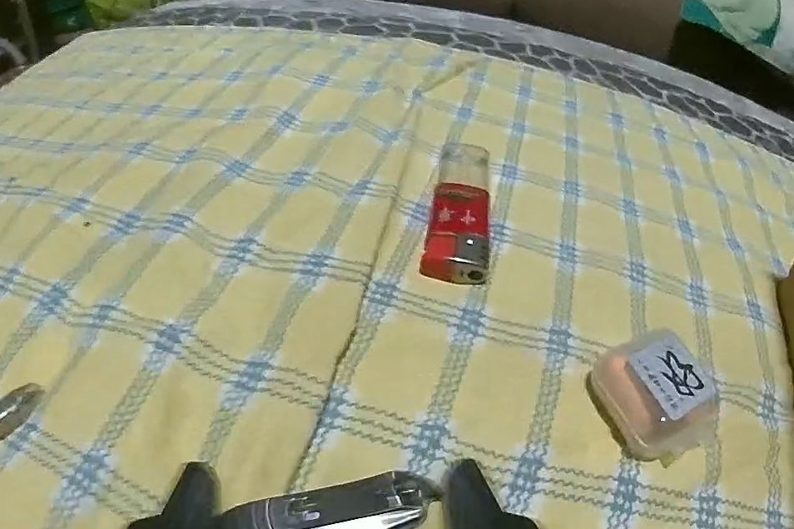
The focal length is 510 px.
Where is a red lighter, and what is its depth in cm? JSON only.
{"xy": [459, 230], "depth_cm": 17.2}
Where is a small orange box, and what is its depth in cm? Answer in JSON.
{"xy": [654, 397], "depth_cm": 11.5}
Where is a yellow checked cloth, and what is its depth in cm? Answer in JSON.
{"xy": [192, 251], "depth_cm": 17.4}
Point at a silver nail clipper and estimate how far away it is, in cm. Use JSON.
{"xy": [321, 521], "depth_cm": 11.4}
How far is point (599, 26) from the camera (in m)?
0.64
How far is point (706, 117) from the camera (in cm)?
26.8
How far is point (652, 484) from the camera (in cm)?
11.6
